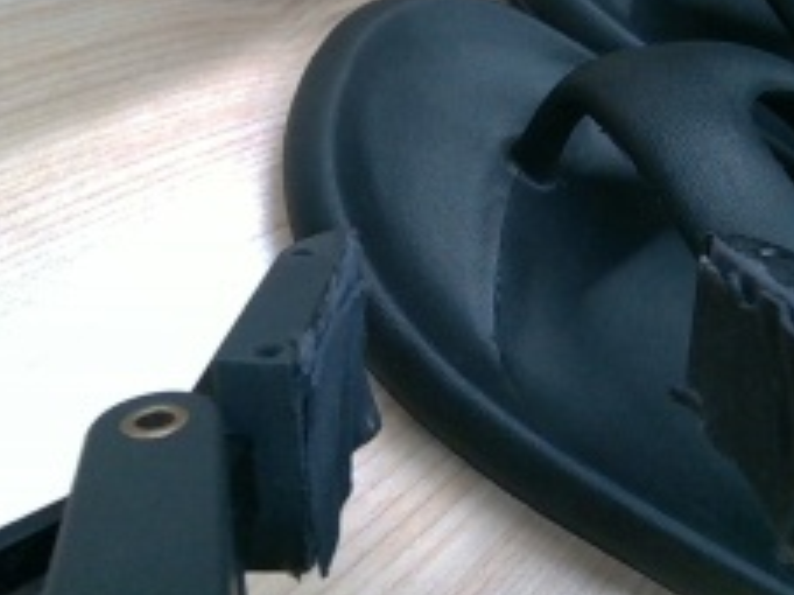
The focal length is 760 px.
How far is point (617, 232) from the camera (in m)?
0.184
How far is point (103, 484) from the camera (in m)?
0.062
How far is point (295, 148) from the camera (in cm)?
16.8
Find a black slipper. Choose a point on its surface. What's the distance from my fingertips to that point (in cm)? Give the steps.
Where the fingertips would meet: at (522, 293), depth ≈ 11.2 cm
Black slipper: at (533, 236), depth ≈ 17.5 cm
Forward = object depth - fingertip depth = 17.5 - 11.2 = 6.3 cm
Right of the fingertips ≈ 0.8 cm
Down from the fingertips ≈ -1.2 cm
Straight-line distance = sqrt(forward^2 + right^2 + down^2) = sqrt(6.3^2 + 0.8^2 + (-1.2)^2) = 6.5 cm
